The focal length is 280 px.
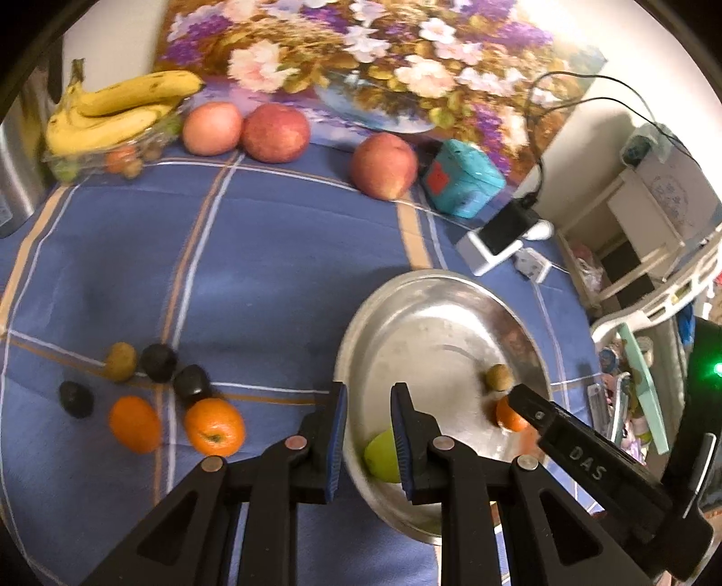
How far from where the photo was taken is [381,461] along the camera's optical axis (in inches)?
5.97

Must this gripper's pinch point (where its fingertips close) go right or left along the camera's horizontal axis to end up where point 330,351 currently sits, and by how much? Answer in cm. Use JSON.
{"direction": "left", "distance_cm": 2.5}

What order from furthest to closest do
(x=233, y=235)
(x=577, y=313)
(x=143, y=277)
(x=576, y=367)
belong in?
(x=577, y=313) → (x=576, y=367) → (x=233, y=235) → (x=143, y=277)

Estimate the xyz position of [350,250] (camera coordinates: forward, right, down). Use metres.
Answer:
(0.246, -0.013, -0.060)

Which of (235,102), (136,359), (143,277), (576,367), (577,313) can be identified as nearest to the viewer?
(136,359)

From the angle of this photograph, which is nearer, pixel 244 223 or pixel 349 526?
pixel 349 526

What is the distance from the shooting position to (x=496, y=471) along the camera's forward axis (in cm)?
6.5

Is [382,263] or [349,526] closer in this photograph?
[349,526]

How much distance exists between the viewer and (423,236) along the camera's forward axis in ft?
0.98

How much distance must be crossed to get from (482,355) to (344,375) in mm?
161

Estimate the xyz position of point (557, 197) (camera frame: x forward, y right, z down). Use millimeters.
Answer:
(475, 439, -272)

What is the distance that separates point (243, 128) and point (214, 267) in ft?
0.56

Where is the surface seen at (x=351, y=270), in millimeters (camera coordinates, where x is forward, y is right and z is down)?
(237, -12, -40)

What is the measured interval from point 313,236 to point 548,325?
1.108 feet

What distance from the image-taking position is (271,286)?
204 millimetres

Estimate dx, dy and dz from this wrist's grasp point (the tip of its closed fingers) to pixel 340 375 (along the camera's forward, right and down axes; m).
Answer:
(0.033, -0.015, 0.001)

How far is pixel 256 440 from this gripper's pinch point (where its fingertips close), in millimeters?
86

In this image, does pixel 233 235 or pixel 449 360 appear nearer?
pixel 233 235

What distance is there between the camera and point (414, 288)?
8.93 inches

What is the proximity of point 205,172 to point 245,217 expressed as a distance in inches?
3.32

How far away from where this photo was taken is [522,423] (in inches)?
8.26

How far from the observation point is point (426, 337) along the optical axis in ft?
0.79

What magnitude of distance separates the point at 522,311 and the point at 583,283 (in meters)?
0.33

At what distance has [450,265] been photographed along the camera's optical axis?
0.970 feet

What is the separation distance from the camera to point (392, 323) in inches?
8.91

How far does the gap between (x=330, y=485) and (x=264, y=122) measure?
0.31 metres

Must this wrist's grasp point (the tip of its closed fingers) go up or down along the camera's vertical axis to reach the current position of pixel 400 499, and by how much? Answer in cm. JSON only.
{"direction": "down", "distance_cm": 9.4}
